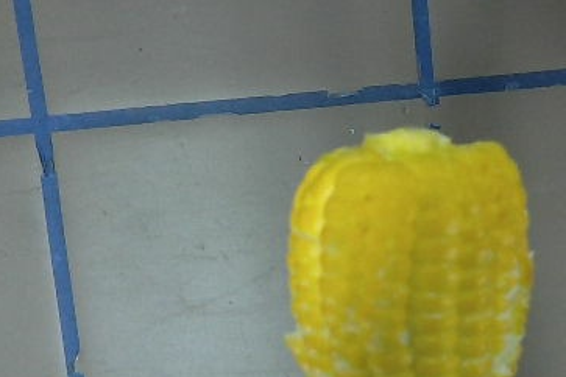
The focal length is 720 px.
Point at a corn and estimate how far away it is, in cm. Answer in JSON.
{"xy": [409, 243], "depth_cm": 13.4}
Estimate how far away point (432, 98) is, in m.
0.453
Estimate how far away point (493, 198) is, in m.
0.140
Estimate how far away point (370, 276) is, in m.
0.136
